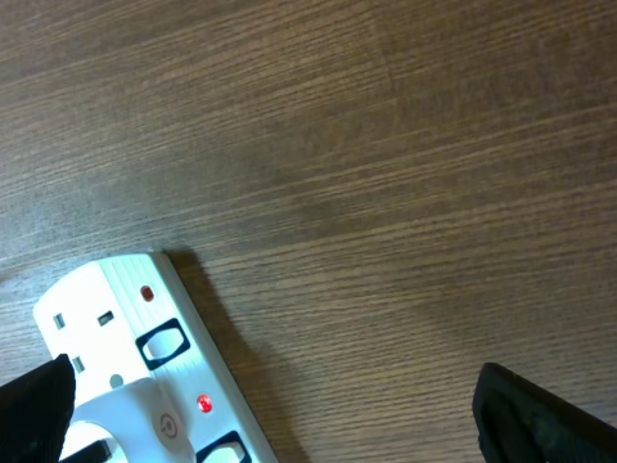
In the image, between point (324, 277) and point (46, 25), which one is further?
point (46, 25)

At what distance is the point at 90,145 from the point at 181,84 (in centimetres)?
6.1

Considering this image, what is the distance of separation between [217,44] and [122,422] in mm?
175

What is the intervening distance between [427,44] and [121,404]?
194 mm

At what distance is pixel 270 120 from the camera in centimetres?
19.8

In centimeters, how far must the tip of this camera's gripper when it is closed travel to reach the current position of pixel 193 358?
9.4

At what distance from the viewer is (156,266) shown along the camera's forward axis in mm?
184

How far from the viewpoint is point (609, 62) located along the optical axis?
0.174m

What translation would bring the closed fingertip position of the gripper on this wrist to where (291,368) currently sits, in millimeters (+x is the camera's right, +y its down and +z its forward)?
(0, 27, 93)

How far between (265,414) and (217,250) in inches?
3.10

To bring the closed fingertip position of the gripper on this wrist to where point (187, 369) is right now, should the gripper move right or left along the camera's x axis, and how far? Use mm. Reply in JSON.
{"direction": "left", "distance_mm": 44}

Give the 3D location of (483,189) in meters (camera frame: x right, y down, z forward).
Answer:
(0.073, -0.017, 0.180)

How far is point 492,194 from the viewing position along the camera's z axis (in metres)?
0.179

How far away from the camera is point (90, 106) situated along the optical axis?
8.54 inches

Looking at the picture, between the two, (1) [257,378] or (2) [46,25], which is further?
(2) [46,25]

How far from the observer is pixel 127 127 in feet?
0.694

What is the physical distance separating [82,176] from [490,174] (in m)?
0.200

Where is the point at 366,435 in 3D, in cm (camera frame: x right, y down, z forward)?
(2.5, 8.8, 18.1)

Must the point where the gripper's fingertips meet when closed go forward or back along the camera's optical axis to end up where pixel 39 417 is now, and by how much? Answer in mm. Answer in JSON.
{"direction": "back", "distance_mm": 17}

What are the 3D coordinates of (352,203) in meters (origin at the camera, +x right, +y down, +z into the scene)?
(0.019, -0.012, 0.188)

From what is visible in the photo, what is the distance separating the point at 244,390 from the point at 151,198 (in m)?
0.105

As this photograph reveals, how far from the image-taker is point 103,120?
21.5 cm

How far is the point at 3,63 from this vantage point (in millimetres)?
230

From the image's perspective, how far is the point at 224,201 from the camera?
199mm
